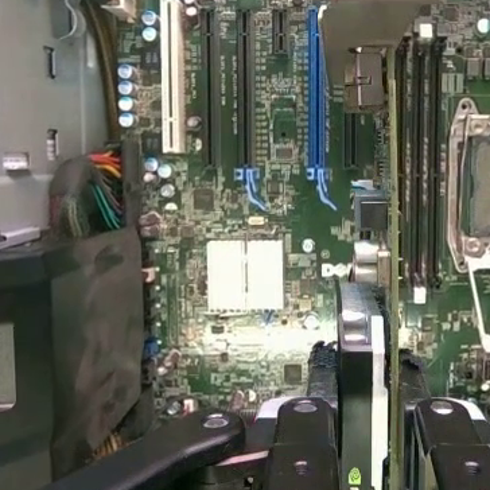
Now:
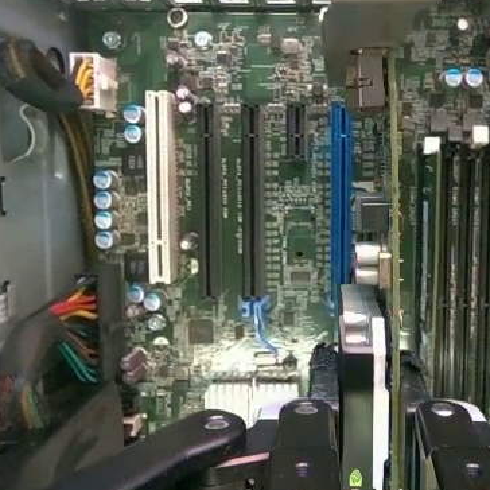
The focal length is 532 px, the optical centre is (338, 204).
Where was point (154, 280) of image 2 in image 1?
[166, 150]
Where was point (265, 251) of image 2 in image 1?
[256, 131]
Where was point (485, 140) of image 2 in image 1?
[430, 35]
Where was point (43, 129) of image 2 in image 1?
[82, 18]
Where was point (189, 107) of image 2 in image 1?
[194, 11]
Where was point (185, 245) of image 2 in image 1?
[191, 126]
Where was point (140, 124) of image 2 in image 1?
[155, 26]
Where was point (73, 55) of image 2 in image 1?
out of view
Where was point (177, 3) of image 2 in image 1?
out of view
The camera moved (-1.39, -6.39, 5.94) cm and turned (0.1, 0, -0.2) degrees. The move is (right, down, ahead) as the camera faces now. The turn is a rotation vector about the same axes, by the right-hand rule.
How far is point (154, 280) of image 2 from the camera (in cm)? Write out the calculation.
Same point in image 1: (166, 150)
Lens distortion: small
Corrected for the turn = (166, 150) rotated by (-0.1, 0, 0.2) degrees = (166, 150)
Disparity in y = 150 - 280 = -130 px
Pixels from centre = 150 - 204 = -54 px
Depth = (focal length * move down - pixels from centre * move ahead) / disparity = (532 * (-6.39) - (-54) * 5.94) / (-130) = (-3399.48 - (-320.76)) / (-130) = -3078.72 / (-130) = 23.7 cm
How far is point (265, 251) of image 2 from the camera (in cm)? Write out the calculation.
Same point in image 1: (256, 131)
Lens distortion: small
Corrected for the turn = (256, 131) rotated by (-0.1, 0, 0.2) degrees = (256, 132)
Disparity in y = 132 - 251 = -119 px
Pixels from centre = 132 - 204 = -72 px
Depth = (focal length * move down - pixels from centre * move ahead) / disparity = (532 * (-6.39) - (-72) * 5.94) / (-119) = (-3399.48 - (-427.68)) / (-119) = -2971.8 / (-119) = 25.0 cm
